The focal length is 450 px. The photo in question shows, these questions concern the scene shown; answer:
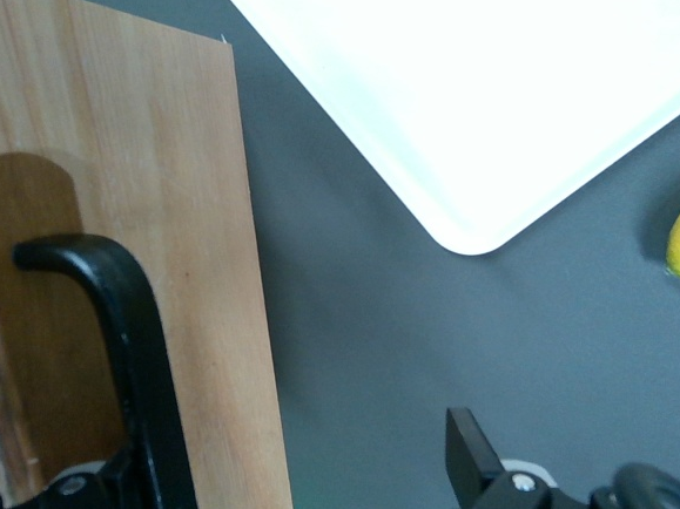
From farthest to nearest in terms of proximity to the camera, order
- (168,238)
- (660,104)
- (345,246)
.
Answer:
(345,246)
(660,104)
(168,238)

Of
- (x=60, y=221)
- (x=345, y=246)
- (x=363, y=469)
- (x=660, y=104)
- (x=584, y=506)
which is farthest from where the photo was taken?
(x=363, y=469)

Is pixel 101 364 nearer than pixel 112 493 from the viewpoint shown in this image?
No

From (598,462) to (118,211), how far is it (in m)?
0.374

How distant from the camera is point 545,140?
29.9 centimetres

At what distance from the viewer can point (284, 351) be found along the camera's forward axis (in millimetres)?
434

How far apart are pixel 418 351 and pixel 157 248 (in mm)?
263

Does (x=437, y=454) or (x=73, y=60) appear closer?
(x=73, y=60)

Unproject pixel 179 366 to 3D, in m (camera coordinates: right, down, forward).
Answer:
(-0.061, 0.043, 0.171)

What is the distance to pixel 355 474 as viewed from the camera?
0.438m

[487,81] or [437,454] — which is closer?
[487,81]

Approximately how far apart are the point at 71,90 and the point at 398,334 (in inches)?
11.85

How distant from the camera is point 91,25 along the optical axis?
14.6cm

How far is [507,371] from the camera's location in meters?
0.352

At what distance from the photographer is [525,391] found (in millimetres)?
349

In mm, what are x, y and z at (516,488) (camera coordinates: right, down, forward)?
(37, 49, 93)

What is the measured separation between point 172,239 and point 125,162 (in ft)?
0.109

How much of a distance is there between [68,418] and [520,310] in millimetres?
297

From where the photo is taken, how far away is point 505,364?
35.0 cm

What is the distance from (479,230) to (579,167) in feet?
0.249

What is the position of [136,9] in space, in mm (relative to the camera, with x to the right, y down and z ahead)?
(-182, -219, 403)

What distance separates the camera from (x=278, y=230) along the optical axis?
40.2 centimetres

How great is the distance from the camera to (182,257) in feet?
0.582
